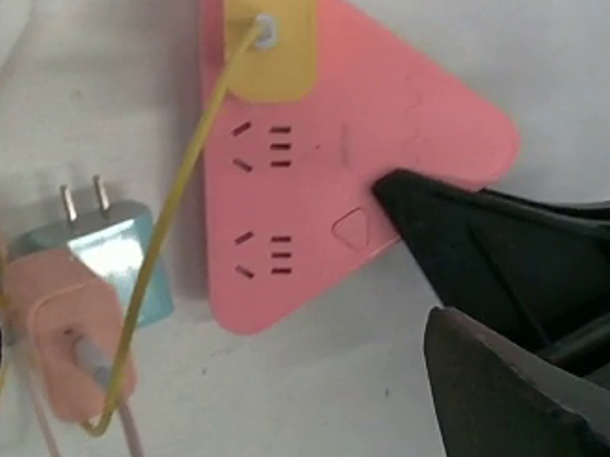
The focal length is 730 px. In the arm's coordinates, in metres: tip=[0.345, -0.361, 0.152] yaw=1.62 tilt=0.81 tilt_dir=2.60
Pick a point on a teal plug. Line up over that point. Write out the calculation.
Teal plug: at (106, 240)
Where the gripper would land: (37, 202)
Gap right in the image ≈ 0.018 m
Gap up in the image ≈ -0.011 m
Image right, in the arm's axes = (cos(yaw), sin(yaw)) = (cos(1.62), sin(1.62)) = (-0.049, 0.999)
Image up, in the arm's axes = (-sin(yaw), cos(yaw)) = (-0.999, -0.049)
Move = gap right × image right + gap up × image up = 0.018 × (-0.049, 0.999) + (-0.011) × (-0.999, -0.049) = (0.010, 0.019) m
Target = tip + move = (0.345, -0.361) + (0.010, 0.019) = (0.355, -0.342) m
Length of the move = √(0.010² + 0.019²) = 0.021 m
Lined up to begin with (within 0.02 m)? 0.021 ≥ 0.02, so no
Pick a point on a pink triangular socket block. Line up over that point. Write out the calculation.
Pink triangular socket block: at (292, 218)
Where the gripper would land: (37, 202)
Gap right in the image ≈ 0.085 m
Gap up in the image ≈ -0.006 m
Image right, in the arm's axes = (cos(yaw), sin(yaw)) = (cos(1.62), sin(1.62)) = (-0.049, 0.999)
Image up, in the arm's axes = (-sin(yaw), cos(yaw)) = (-0.999, -0.049)
Move = gap right × image right + gap up × image up = 0.085 × (-0.049, 0.999) + (-0.006) × (-0.999, -0.049) = (0.002, 0.085) m
Target = tip + move = (0.345, -0.361) + (0.002, 0.085) = (0.347, -0.276) m
Length of the move = √(0.002² + 0.085²) = 0.085 m
Lined up to begin with (within 0.02 m)? 0.085 ≥ 0.02, so no
